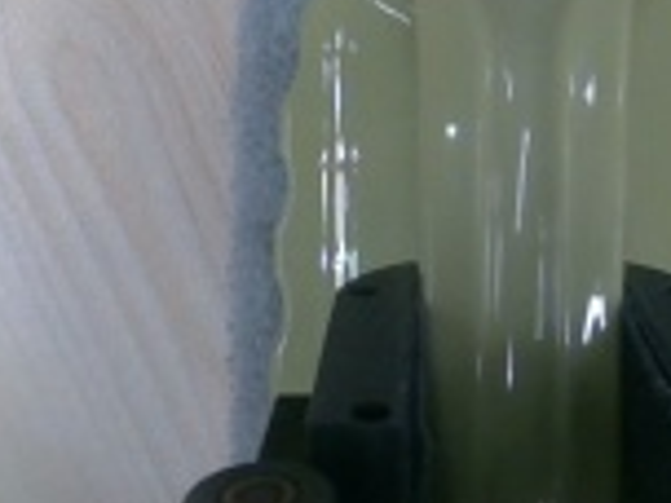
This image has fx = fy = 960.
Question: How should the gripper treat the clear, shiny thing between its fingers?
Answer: Close on it gently and evenly, since it looks smooth and could slip or be squeezed out of shape.

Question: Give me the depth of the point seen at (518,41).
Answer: 9.3 centimeters

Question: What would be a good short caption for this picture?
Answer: Clear, glossy object between dark gripper fingers

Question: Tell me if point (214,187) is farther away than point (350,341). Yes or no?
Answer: yes

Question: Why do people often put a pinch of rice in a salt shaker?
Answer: The rice soaks up moisture, which helps keep the salt from clumping.

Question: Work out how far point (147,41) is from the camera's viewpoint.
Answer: 16.1 centimeters

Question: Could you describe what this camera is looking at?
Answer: A shiny, see-through object stands between two dark gripper fingers, in front of a glossy olive-green surface with a wavy edge. To the left there is a strip of speckled blue-grey and then a pale surface with a wood-like grain. The picture is rather blurry, with bright reflections on the glossy parts.

